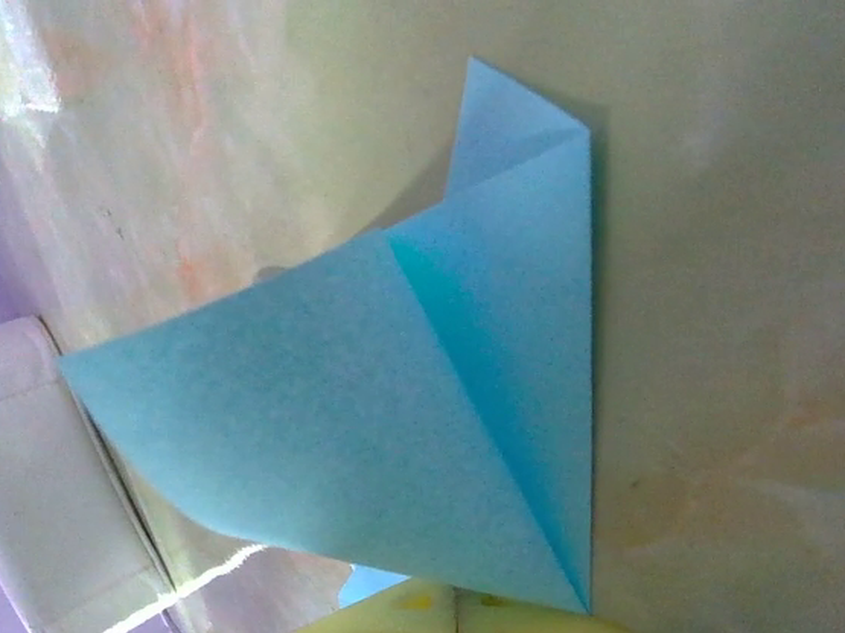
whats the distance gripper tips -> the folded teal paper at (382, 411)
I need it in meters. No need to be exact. Something like 0.04 meters.
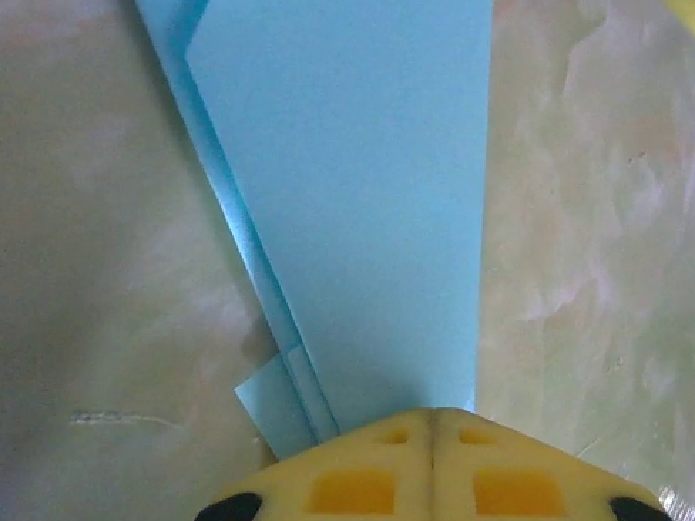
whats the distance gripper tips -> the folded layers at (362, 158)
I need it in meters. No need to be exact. Something like 0.04 meters.
